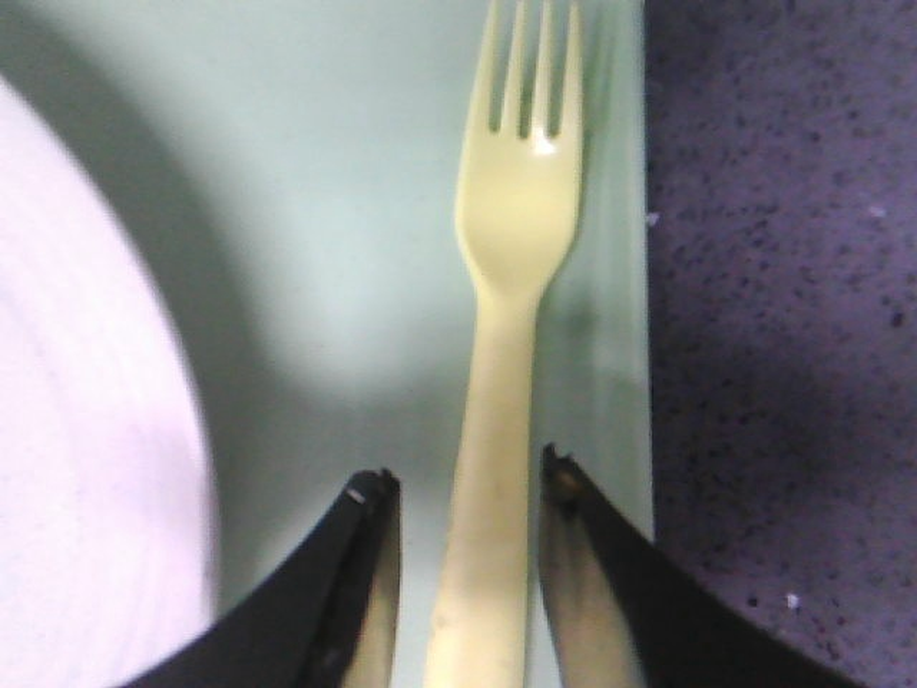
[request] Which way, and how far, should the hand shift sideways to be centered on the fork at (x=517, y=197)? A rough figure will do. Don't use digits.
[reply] right: ten millimetres
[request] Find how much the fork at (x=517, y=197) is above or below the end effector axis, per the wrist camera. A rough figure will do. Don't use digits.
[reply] up: forty-five millimetres
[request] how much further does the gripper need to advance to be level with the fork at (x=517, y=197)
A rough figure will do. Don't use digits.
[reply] forty-nine millimetres
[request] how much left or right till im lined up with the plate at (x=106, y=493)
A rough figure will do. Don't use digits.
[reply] left: seventy-nine millimetres
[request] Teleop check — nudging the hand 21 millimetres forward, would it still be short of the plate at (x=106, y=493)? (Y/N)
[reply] Y
